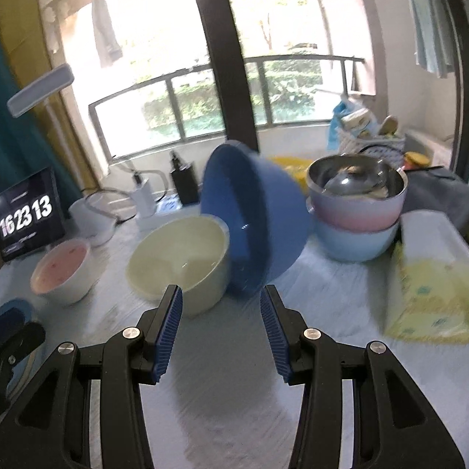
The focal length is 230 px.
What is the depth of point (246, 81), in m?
0.40
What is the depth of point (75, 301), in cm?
27.2
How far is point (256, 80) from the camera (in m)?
1.54
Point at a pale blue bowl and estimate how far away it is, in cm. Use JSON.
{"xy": [247, 191], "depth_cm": 28.0}
